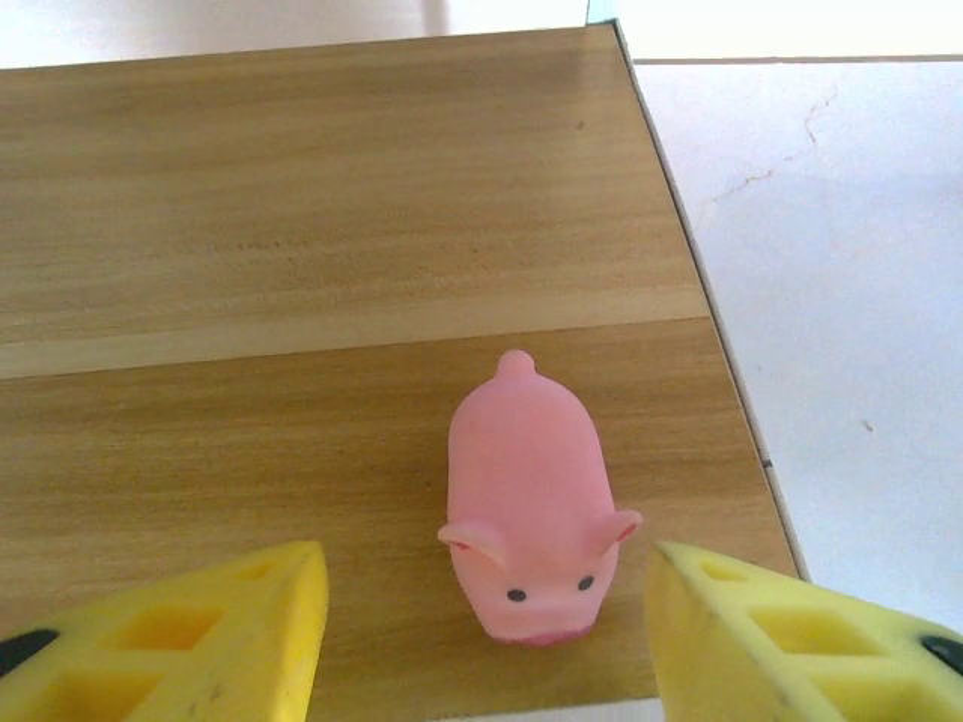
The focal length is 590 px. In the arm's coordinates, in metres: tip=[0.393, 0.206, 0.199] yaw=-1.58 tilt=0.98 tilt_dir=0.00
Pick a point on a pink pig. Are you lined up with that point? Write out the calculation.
Pink pig: pixel (534, 504)
Spot straight below the gripper: (487, 572)
Gap right in the picture ≈ 0.008 m
Gap up in the picture ≈ 0.010 m
Picture right, in the arm's axes = (cos(yaw), sin(yaw)) = (cos(-1.58), sin(-1.58)) = (-0.009, -1.000)
Picture up, in the arm's axes = (-sin(yaw), cos(yaw)) = (1.000, -0.009)
Move = gap right · picture right + gap up · picture up = 0.008 · (-0.009, -1.000) + 0.010 · (1.000, -0.009) = (0.010, -0.008) m
Goal = tip + move = (0.393, 0.206) + (0.010, -0.008) = (0.403, 0.198) m
Length of the move = √(0.010² + (-0.008)²) = 0.013 m
Lined up (within 0.02 m)? 0.013 < 0.02, so yes
